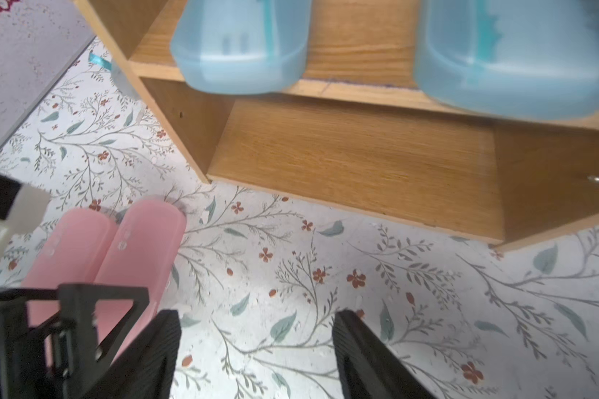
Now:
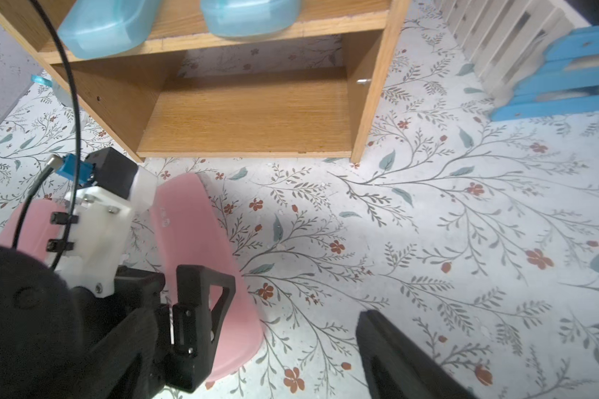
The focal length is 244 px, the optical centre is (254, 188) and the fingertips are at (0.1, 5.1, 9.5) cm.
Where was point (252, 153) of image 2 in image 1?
[358, 210]
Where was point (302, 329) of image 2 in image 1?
out of view
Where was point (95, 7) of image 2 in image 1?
[229, 13]
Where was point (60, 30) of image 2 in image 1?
[175, 46]
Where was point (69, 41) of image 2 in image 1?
[186, 66]
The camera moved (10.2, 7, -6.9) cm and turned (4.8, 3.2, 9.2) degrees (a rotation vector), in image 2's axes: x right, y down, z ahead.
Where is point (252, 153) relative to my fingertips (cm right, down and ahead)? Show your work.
Same point in image 1: (358, 210)
Lens distortion: small
Corrected for the turn = (358, 210) rotated by (-4.8, -3.2, -9.2) degrees = (347, 214)
Disparity in x = 347 - 252 = 95 px
Pixels from centre = 347 - 254 = 93 px
Depth = (focal length × move right - pixels from centre × move ahead) / disparity = (244 × 10.2 - 93 × (-6.9)) / 95 = (2488.8 - (-641.7)) / 95 = 3130.5 / 95 = 33.0 cm
Right of the camera ≈ -0.3 cm
Down from the camera ≈ -4.4 cm
Offset = (right, down, depth) - fingertips = (-0.3, -4.4, 33.0) - (0.1, 5.1, 9.5) = (-0.4, -9.5, 23.5) cm
Is that point where the fingertips would close? no
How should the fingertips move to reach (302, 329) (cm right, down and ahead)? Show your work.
Same point in image 1: out of view, so can't triangulate
Estimated depth ≈ 23.9 cm
Right of the camera ≈ 4.7 cm
Down from the camera ≈ 12.9 cm
Offset = (right, down, depth) - fingertips = (4.7, 12.9, 23.9) - (0.1, 5.1, 9.5) = (4.6, 7.8, 14.4) cm
Is that point where the fingertips would close? no
